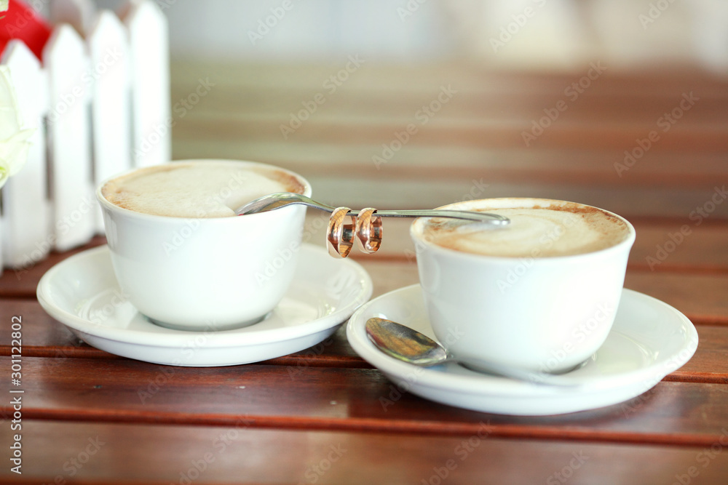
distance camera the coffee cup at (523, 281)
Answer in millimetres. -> 417 millimetres.
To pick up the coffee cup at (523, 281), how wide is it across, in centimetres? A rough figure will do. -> 8 centimetres.
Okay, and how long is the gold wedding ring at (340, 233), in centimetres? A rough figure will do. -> 2 centimetres.
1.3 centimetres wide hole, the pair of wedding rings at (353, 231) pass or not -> No.
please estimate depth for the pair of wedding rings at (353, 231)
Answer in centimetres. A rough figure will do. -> 49 centimetres.
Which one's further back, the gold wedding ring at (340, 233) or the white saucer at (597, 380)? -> The gold wedding ring.
